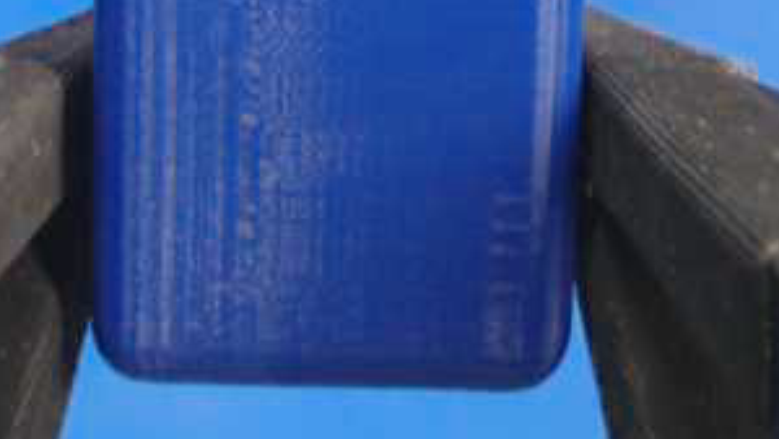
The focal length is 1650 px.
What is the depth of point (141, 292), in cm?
12.5
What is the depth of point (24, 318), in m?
0.13
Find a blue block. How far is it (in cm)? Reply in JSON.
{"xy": [336, 120], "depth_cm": 12.5}
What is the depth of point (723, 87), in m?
0.13
